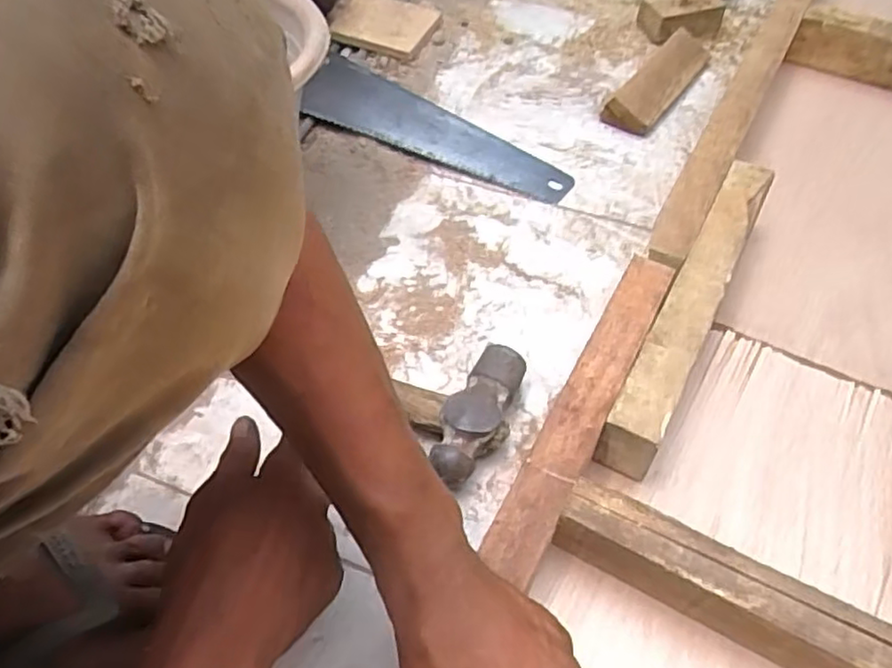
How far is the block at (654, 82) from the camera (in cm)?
77.4
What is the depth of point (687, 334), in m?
0.504
